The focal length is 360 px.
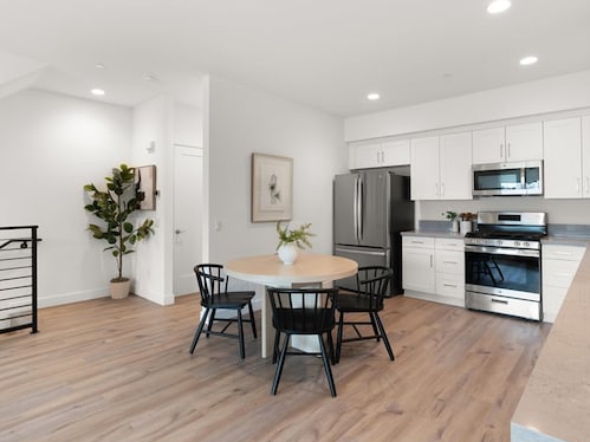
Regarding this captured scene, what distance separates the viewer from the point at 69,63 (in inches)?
137

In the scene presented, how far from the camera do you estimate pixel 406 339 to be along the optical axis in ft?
11.3

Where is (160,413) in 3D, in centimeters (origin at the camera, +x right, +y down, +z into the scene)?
(-83, 118, 221)

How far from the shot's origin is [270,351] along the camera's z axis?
10.0ft

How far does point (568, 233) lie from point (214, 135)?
4.21 metres

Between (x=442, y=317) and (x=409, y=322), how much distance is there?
1.52 ft

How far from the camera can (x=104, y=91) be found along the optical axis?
4.36m

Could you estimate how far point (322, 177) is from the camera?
5307 millimetres

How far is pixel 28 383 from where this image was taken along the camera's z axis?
255cm

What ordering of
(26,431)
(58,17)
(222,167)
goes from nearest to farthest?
(26,431)
(58,17)
(222,167)

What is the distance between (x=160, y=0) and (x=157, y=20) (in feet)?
0.97

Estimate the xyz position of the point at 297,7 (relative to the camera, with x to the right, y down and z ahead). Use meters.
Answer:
(0.02, -1.53, 2.52)

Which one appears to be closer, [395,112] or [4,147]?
[4,147]

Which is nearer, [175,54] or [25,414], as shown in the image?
[25,414]

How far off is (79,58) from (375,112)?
152 inches

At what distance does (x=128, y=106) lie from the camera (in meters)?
5.10

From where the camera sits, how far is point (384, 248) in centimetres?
488

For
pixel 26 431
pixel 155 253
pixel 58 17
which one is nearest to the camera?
pixel 26 431

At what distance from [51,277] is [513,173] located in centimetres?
579

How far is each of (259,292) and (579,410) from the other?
3903 millimetres

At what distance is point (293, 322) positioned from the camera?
8.34ft

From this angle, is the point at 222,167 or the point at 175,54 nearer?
the point at 175,54

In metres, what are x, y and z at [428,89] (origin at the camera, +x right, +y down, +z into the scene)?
(1.60, -1.59, 4.31)
